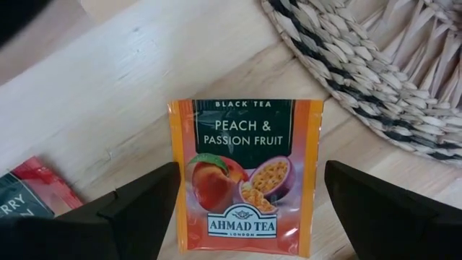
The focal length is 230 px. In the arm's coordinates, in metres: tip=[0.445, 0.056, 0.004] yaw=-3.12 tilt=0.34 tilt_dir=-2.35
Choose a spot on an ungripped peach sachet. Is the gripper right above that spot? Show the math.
Ungripped peach sachet: pixel (244, 175)
Spot straight below the gripper: (254, 173)
Offset right in the picture ≈ -0.007 m
Offset up in the picture ≈ 0.002 m
Picture right, in the arm's axes = (cos(yaw), sin(yaw)) = (cos(-3.12), sin(-3.12)) = (-1.000, -0.022)
Picture up, in the arm's axes = (-sin(yaw), cos(yaw)) = (0.022, -1.000)
Move = offset right · picture right + offset up · picture up = -0.007 · (-1.000, -0.022) + 0.002 · (0.022, -1.000) = (0.007, -0.002) m
New position = tip + move = (0.445, 0.056) + (0.007, -0.002) = (0.452, 0.054) m
Length of the move = √(0.007² + (-0.002)²) = 0.007 m
Lined up (within 0.02 m)? 0.007 < 0.02, so yes
